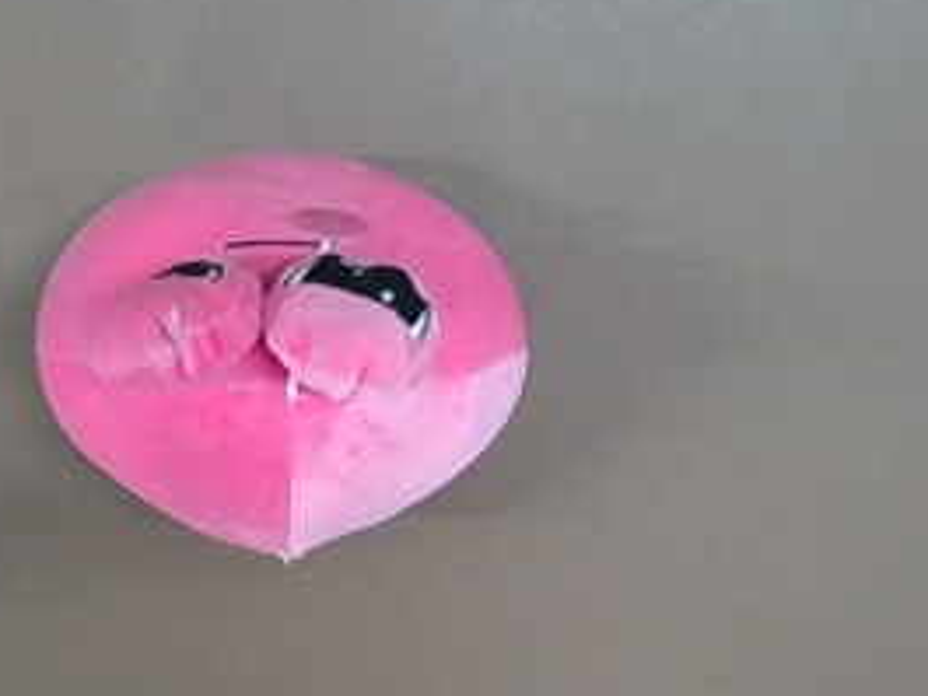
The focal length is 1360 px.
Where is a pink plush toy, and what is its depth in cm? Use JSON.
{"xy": [281, 341], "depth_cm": 43.0}
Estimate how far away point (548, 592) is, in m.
0.63
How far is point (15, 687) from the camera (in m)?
0.64
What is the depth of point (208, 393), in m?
0.45
